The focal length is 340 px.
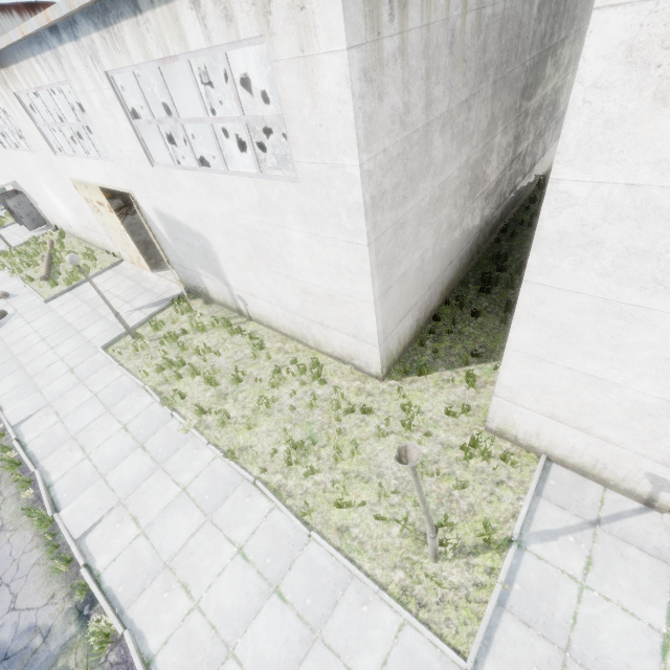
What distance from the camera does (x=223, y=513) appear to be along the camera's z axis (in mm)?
6945

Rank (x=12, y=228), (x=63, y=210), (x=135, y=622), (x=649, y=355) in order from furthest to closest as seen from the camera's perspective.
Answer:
(x=12, y=228), (x=63, y=210), (x=135, y=622), (x=649, y=355)

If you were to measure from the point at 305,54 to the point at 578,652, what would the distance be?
361 inches

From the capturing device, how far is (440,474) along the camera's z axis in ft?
22.3

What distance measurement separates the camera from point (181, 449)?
8.23m

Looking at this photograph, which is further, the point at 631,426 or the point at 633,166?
the point at 631,426

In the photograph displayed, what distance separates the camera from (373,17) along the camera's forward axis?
14.4 ft

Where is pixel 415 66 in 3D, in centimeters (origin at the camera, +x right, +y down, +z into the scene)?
(130, -435, 542)

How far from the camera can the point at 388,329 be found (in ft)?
26.1

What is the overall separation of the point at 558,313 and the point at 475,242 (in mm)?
7136

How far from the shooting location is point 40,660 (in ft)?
18.6

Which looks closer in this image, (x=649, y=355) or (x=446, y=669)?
(x=649, y=355)

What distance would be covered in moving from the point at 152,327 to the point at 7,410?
4626 millimetres

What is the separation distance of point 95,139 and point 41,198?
11.8 metres

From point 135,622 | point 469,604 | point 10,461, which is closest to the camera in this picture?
point 469,604

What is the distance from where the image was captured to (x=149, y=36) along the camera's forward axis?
20.3ft

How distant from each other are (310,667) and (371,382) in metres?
5.46

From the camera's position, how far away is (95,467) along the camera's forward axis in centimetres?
827

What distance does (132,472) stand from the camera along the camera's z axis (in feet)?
26.2

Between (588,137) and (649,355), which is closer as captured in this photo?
(588,137)

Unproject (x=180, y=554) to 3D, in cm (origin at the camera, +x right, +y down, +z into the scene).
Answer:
(-300, 426, 651)

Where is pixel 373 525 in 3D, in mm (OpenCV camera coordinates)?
(722, 3591, 6332)

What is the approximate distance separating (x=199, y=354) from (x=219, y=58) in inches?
1048
